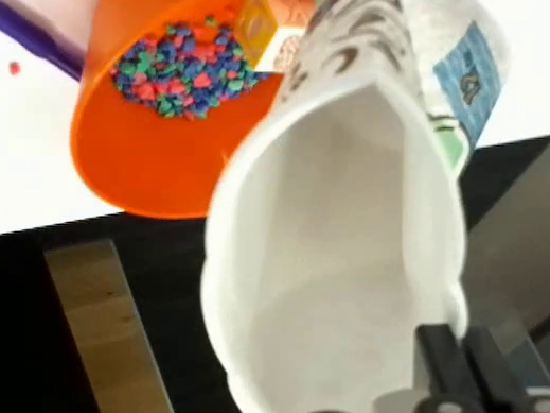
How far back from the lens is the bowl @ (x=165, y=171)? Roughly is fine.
41 centimeters
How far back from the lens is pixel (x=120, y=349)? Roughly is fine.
184 centimeters
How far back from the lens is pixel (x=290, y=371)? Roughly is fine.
18 centimeters
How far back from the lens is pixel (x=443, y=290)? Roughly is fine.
16 centimeters
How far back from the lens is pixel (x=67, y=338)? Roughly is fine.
156 centimeters
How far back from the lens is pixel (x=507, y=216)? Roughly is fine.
285 centimeters
